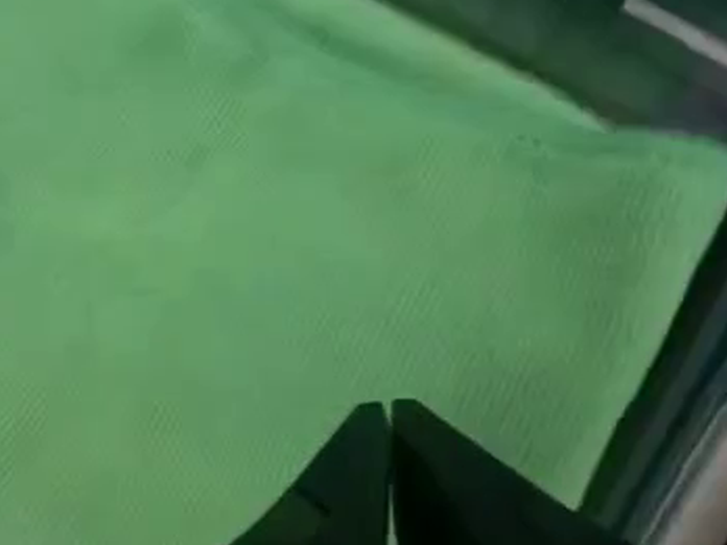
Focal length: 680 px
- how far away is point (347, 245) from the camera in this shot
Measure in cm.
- around 15.5 cm
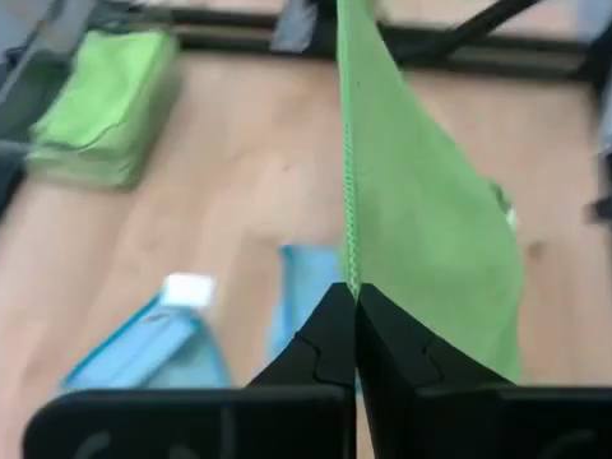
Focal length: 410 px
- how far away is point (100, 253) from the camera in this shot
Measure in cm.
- around 48.6 cm
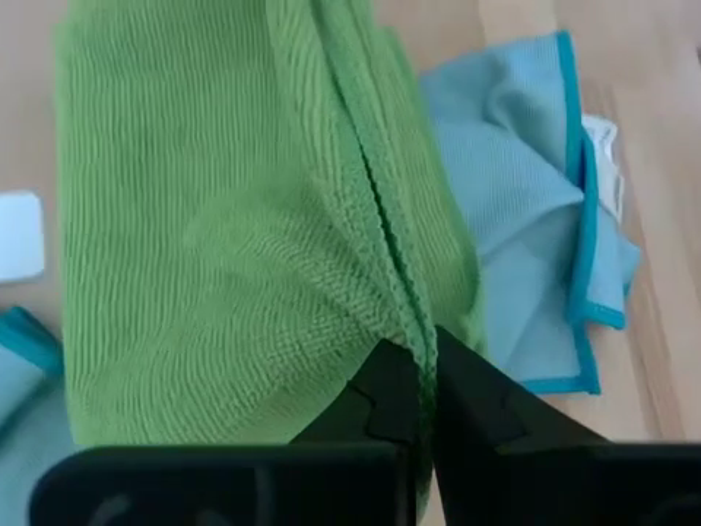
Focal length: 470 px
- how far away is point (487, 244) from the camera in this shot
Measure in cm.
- around 17.9 cm
